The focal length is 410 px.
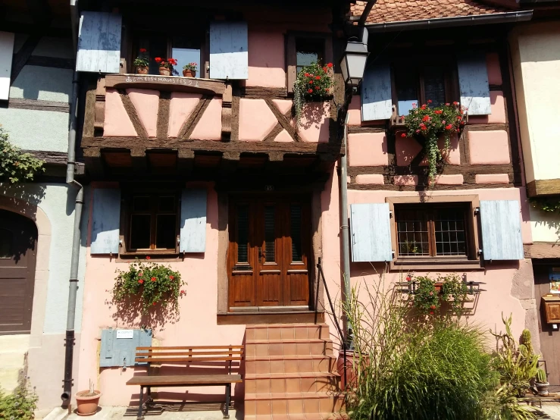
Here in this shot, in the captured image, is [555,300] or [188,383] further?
[555,300]

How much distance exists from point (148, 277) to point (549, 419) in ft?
18.2

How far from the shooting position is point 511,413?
4.96 metres

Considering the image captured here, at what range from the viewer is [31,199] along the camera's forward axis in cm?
580

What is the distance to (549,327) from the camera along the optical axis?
617 cm

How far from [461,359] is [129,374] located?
4305mm

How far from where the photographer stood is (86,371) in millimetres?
5656

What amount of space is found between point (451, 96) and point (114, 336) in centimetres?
634

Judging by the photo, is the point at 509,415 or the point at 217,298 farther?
the point at 217,298

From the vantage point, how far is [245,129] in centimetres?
562

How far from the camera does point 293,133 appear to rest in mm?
5727

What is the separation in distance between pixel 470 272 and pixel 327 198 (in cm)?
243

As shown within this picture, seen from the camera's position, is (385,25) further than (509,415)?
Yes

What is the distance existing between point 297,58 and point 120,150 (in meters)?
3.04

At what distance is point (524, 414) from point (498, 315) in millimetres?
1441

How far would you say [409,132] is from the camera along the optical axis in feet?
20.6

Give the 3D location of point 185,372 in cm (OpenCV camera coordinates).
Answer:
(-133, 228, 573)

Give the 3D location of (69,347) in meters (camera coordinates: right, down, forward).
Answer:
(-2.87, 1.87, 5.57)

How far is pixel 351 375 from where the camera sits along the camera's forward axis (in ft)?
17.0

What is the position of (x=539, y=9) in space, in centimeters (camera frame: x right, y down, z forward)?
(406, -313, 639)

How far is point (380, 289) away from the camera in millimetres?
6164
